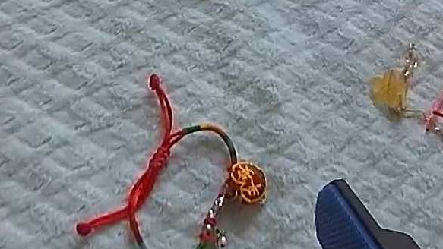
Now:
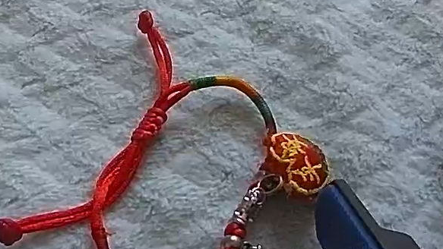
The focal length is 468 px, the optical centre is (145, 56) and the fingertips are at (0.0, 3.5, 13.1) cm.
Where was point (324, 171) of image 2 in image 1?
[263, 187]
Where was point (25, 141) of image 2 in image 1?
[83, 168]
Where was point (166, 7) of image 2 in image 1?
[167, 64]
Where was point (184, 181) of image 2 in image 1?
[180, 190]
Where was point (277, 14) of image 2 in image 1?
[243, 70]
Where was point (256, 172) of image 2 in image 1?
[223, 184]
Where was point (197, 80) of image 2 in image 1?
[189, 127]
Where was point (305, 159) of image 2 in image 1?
[251, 181]
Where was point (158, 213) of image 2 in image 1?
[166, 210]
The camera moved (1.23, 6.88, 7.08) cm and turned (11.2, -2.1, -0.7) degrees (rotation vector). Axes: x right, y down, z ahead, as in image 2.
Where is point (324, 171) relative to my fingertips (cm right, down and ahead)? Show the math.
In image 1: (263, 187)
Lens distortion: significant, but it mostly cancels in the depth
Without the rotation = (263, 187) rotated by (-11.2, 2.1, 0.7) degrees = (289, 297)
Shift in y = 297 - 171 = 126 px
Pixels from centre = 297 - 56 = 241 px
Depth = (focal length × move down - pixels from centre × move ahead) / shift = (468 × 6.88 - 241 × 7.08) / 126 = (3219.84 - 1706.28) / 126 = 1513.56 / 126 = 12.0 cm
Right of the camera ≈ 5.0 cm
Down from the camera ≈ 3.2 cm
Offset = (right, down, depth) - fingertips = (5.0, 3.2, 12.0) - (0.0, 3.5, 13.1) = (5.0, -0.3, -1.1) cm
Would closing now pinch that exact spot? maybe
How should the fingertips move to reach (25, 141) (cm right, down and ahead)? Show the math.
In image 1: (83, 168)
Lens distortion: small
Without the rotation = (83, 168) rotated by (-11.2, 2.1, 0.7) degrees = (95, 269)
Shift in y = 269 - 141 = 128 px
Pixels from centre = 269 - 56 = 213 px
Depth = (focal length × move down - pixels from centre × move ahead) / shift = (468 × 6.88 - 213 × 7.08) / 128 = (3219.84 - 1508.04) / 128 = 1711.8 / 128 = 13.4 cm
Right of the camera ≈ -3.6 cm
Down from the camera ≈ 2.5 cm
Offset = (right, down, depth) - fingertips = (-3.6, 2.5, 13.4) - (0.0, 3.5, 13.1) = (-3.6, -1.0, 0.3) cm
Would closing now pinch that exact spot? maybe
